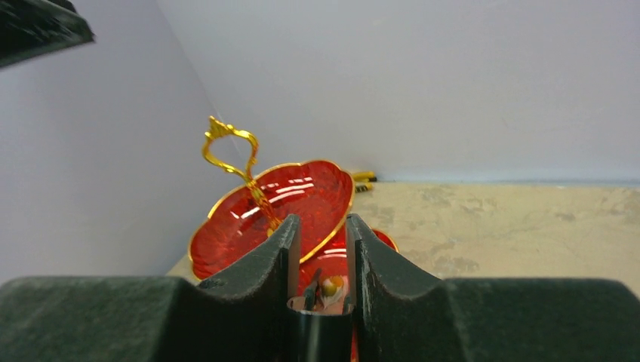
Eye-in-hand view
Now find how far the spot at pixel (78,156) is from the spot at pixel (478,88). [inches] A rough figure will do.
29 inches
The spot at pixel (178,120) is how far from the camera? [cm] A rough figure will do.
78 centimetres
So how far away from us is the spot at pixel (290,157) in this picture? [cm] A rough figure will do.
84 centimetres
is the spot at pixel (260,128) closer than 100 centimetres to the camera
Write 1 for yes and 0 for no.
1
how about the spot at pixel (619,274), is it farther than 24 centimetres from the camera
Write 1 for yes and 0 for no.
1
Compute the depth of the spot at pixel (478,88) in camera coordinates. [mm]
526 millimetres
